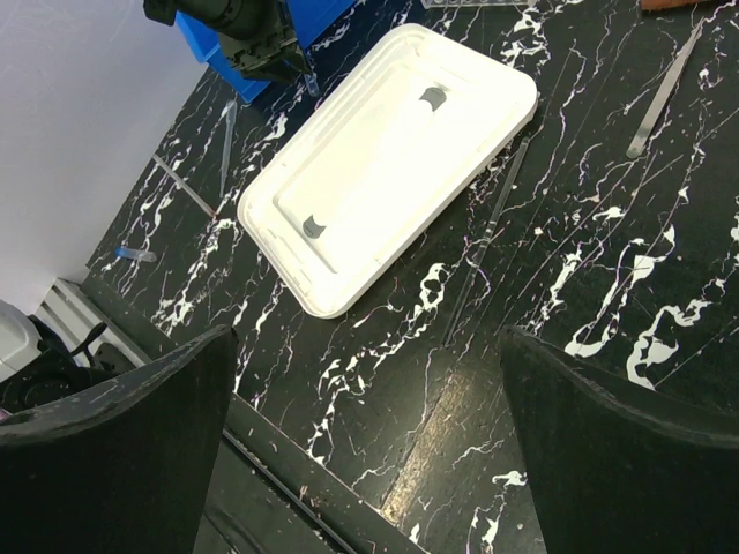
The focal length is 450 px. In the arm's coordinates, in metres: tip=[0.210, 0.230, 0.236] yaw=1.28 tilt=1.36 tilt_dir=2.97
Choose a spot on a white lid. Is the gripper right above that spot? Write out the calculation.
White lid: at (381, 158)
Spot straight below the gripper: (521, 427)
Gap right in the image ≈ -0.096 m
Gap up in the image ≈ 0.272 m
Image right, in the arm's axes = (cos(yaw), sin(yaw)) = (cos(1.28), sin(1.28)) = (0.287, 0.958)
Image up, in the arm's axes = (-sin(yaw), cos(yaw)) = (-0.958, 0.287)
Move = gap right × image right + gap up × image up = -0.096 × (0.287, 0.958) + 0.272 × (-0.958, 0.287) = (-0.288, -0.014) m
New position = tip + move = (0.210, 0.230) + (-0.288, -0.014) = (-0.078, 0.216) m
Length of the move = √((-0.288)² + (-0.014)²) = 0.288 m
Lined up (within 0.02 m)? 0.288 ≥ 0.02, so no
